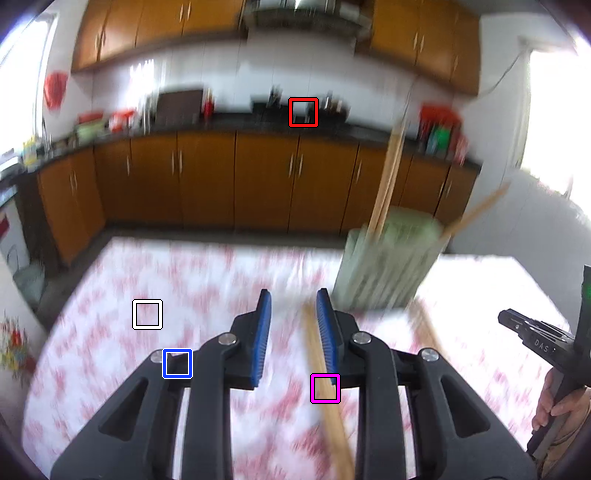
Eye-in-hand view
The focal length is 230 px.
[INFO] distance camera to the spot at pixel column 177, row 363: 6.7 cm
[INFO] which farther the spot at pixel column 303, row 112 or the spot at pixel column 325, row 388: the spot at pixel column 303, row 112
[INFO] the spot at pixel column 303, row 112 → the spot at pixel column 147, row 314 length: 186.9 cm
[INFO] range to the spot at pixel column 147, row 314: 27.0 cm
